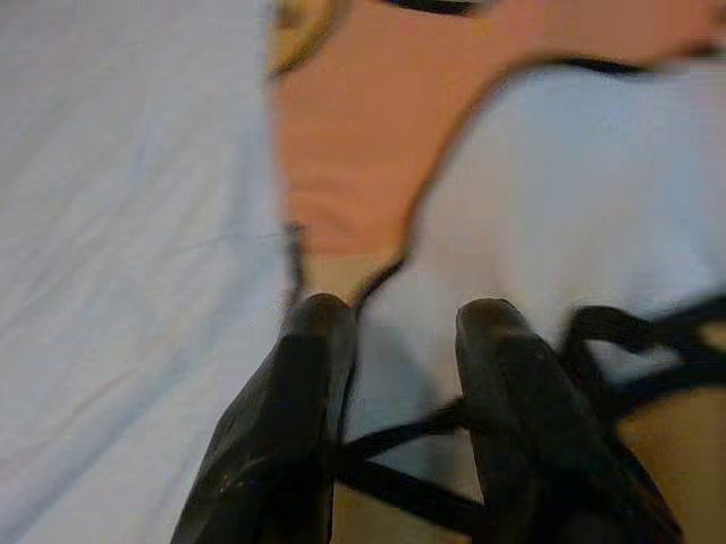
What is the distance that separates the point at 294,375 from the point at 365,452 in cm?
4.5

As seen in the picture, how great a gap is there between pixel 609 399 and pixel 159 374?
128 mm

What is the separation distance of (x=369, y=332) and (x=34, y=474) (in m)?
0.12

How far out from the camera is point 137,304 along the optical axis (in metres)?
0.17

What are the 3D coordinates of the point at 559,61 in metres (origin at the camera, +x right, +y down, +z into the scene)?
(0.049, -0.054, 0.115)

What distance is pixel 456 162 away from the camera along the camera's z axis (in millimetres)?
117

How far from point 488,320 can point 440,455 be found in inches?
1.21

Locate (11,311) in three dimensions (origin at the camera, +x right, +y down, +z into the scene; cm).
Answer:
(-16.2, 1.7, 20.8)

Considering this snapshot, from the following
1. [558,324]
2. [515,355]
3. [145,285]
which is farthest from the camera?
[145,285]

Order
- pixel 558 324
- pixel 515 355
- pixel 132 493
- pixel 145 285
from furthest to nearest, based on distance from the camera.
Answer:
pixel 145 285 → pixel 132 493 → pixel 558 324 → pixel 515 355

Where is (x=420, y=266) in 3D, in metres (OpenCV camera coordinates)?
(0.013, -0.002, 0.116)

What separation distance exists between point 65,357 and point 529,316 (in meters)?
0.17

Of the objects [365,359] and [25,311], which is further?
[25,311]

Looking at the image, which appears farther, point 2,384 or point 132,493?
point 2,384

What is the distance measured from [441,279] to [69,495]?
0.13 metres

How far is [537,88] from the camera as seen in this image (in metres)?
0.11

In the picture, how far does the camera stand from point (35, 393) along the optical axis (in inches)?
6.65

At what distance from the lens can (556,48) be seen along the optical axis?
11.8 cm

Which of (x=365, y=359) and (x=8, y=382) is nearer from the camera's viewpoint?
(x=365, y=359)

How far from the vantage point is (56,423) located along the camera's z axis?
0.510 feet

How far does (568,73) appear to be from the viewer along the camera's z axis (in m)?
0.11

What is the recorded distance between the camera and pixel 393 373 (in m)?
0.11

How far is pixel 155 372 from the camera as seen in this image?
0.485 feet
